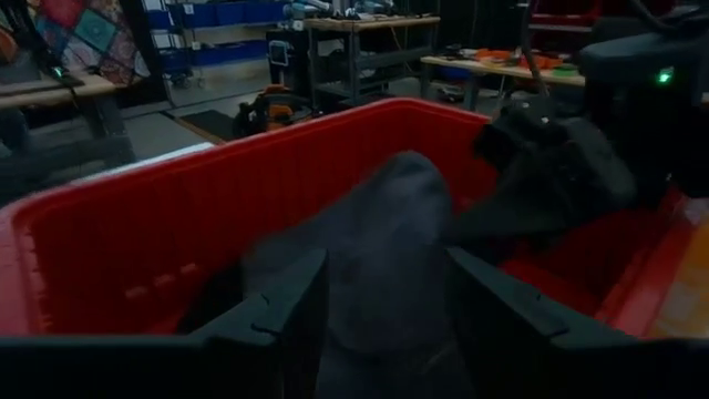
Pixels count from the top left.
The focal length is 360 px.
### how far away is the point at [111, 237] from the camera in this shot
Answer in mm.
376mm.

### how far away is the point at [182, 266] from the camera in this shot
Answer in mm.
446mm.

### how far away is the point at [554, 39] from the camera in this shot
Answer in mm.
3344mm.

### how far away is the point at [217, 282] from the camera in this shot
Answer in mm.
454mm.

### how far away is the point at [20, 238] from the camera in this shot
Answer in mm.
291mm.

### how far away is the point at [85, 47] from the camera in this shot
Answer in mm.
3540mm.

